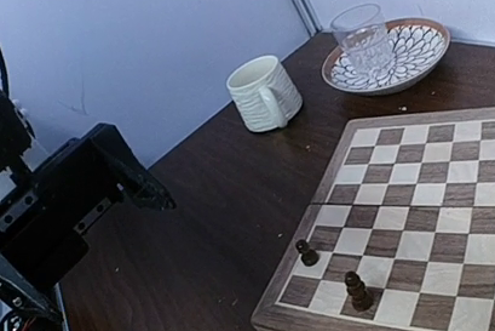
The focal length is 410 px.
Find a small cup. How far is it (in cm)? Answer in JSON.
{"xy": [266, 96], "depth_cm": 57.3}
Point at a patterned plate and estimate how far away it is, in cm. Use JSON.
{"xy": [419, 40], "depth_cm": 55.5}
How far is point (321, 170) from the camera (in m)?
0.490
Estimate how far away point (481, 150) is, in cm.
33.0
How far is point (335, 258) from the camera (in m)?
0.347
